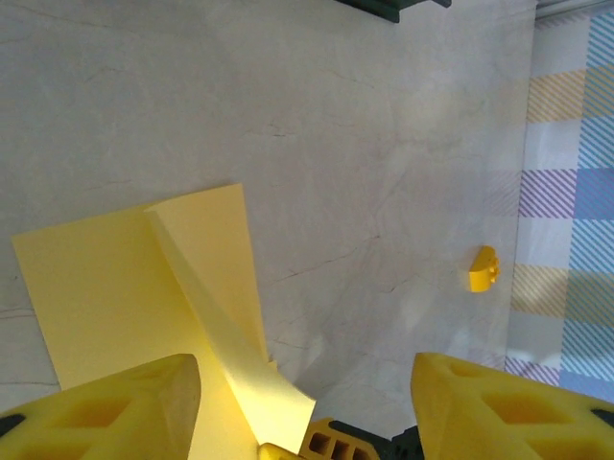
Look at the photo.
Query: Gripper-to-yellow paper seen at (278, 411) alignment offset, please.
Result: 0.5 inches to the left, 3.8 inches down
Query: How much approach distance remains between the fingertips and the yellow paper seen at (278, 411)?
Result: ~2.6 inches
